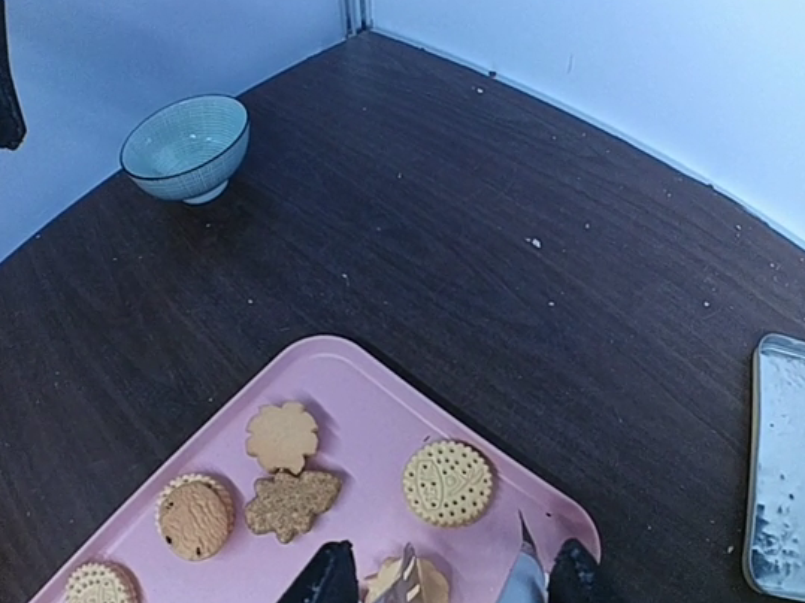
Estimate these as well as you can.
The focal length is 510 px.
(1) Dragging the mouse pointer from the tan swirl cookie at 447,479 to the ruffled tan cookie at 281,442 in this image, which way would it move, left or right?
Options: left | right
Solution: left
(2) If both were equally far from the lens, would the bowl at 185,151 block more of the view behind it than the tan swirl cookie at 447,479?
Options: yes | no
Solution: yes
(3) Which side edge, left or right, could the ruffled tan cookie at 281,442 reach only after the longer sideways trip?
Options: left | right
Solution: right
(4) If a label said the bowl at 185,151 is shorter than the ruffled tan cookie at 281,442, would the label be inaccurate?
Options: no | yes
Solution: yes
